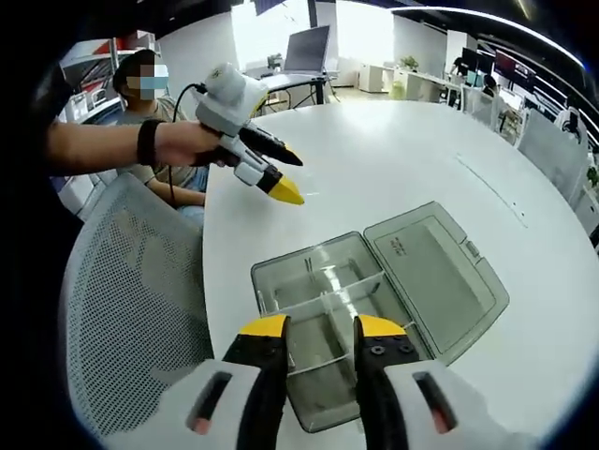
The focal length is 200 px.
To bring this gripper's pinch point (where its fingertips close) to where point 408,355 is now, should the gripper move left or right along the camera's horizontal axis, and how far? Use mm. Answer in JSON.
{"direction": "right", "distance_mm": 27}

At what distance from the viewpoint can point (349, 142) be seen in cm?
42.5

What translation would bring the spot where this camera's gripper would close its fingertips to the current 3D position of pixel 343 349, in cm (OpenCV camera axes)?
(1.7, 6.3, 3.8)

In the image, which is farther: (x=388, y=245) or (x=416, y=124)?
(x=416, y=124)

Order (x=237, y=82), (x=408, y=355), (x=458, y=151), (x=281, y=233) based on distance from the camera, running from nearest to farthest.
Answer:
(x=408, y=355) < (x=237, y=82) < (x=281, y=233) < (x=458, y=151)

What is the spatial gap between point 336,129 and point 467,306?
1.605 ft

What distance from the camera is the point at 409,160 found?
0.370 m

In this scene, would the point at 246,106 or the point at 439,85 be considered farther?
the point at 439,85

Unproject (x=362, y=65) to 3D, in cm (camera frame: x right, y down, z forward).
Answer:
(110.2, -372.7, 327.3)

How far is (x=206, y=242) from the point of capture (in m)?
0.264

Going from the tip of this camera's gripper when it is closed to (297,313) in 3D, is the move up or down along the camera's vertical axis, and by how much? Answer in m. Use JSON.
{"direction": "down", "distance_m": 0.021}

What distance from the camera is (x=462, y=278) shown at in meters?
0.165

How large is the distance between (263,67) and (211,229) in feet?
8.179

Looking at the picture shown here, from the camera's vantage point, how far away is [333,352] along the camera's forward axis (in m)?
0.164

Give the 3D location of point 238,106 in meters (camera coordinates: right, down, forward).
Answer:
(-0.081, -0.129, 0.170)

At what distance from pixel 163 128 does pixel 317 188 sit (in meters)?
0.252

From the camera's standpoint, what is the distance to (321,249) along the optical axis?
19.8 cm

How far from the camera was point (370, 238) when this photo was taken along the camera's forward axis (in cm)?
20.6

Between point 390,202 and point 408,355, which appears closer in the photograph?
point 408,355

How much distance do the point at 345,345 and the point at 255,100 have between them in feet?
0.899

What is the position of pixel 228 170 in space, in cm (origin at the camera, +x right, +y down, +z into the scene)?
(-18.7, -12.6, 38.8)

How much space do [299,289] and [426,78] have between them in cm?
405.5

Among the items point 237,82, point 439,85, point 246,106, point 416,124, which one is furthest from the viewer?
point 439,85

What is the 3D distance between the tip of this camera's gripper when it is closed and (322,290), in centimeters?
8.2

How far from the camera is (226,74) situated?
13.6 centimetres

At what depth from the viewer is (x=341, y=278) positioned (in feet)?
0.707

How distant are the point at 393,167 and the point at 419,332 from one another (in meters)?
0.311
